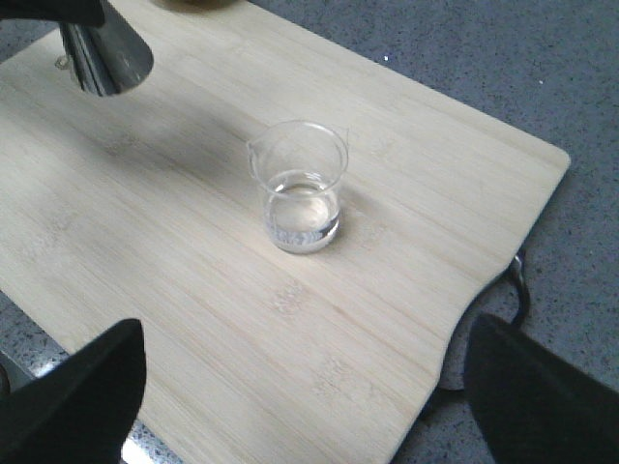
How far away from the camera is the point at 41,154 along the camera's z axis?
1.008 feet

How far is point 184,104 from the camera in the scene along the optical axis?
331 mm

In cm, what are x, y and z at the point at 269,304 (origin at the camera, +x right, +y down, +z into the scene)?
(-2.3, 4.4, 25.2)

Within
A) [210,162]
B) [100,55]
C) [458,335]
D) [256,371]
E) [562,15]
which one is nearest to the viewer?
[100,55]

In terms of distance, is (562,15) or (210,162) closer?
(210,162)

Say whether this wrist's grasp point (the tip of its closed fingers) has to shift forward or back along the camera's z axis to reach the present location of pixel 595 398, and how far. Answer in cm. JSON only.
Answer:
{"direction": "back", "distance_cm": 3.8}

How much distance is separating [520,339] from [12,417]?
0.094 metres

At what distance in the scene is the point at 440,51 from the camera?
15.17 inches

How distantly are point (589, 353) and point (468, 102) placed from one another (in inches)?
7.48

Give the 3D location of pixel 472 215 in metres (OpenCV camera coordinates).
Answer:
(0.094, -0.004, 0.282)

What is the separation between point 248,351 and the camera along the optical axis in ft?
0.782

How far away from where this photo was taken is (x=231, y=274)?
0.261m

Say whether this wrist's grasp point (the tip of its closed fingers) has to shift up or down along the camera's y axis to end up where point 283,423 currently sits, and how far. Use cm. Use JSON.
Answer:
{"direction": "down", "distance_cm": 6.2}

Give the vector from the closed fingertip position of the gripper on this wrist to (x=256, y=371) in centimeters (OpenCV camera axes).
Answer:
(-2.8, 4.2, 11.6)

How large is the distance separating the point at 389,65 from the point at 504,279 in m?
0.194

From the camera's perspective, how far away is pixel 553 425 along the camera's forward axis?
0.082 metres

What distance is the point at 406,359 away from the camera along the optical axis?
0.236 metres

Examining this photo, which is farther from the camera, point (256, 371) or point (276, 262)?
point (276, 262)

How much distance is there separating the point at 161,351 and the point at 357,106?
0.201 m

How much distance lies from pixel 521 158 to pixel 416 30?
0.160 meters

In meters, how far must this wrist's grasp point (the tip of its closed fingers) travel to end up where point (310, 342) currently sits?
0.127

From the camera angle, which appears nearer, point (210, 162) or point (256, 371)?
point (256, 371)

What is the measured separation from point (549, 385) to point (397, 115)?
0.860ft

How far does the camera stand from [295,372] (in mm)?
233

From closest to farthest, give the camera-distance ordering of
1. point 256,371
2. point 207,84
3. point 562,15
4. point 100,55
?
1. point 100,55
2. point 256,371
3. point 207,84
4. point 562,15

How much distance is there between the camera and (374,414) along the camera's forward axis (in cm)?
22.2

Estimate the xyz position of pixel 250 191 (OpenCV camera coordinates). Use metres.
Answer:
(-0.038, -0.019, 0.292)
